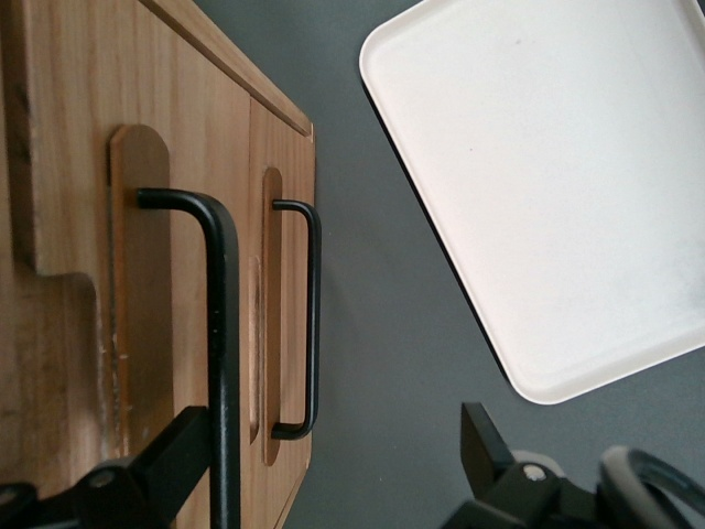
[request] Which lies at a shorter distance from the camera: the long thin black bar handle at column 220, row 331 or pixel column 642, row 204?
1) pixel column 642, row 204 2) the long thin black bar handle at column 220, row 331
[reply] 2)
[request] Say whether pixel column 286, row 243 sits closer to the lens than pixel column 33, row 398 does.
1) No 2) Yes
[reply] 1)
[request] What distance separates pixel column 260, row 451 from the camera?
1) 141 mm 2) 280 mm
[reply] 2)
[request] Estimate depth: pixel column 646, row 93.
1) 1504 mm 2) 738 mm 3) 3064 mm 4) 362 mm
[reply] 4)
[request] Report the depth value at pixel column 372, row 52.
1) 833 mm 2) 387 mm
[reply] 2)
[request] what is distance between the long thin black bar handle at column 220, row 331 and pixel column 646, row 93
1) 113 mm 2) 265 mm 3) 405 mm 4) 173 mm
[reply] 3)
